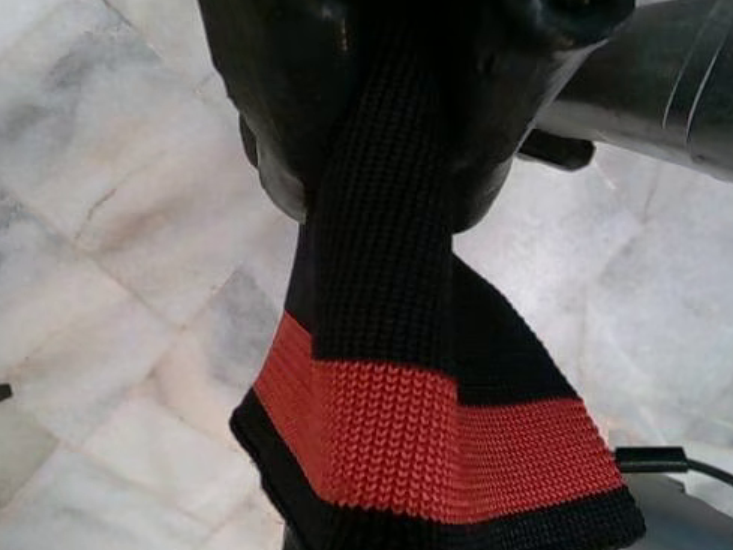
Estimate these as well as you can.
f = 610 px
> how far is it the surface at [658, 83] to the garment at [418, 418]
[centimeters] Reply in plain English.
About 30.3 cm, straight-line.
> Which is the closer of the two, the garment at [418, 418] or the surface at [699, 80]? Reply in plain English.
the garment at [418, 418]
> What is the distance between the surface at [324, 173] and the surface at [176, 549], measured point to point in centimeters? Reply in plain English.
Around 90.7 cm.
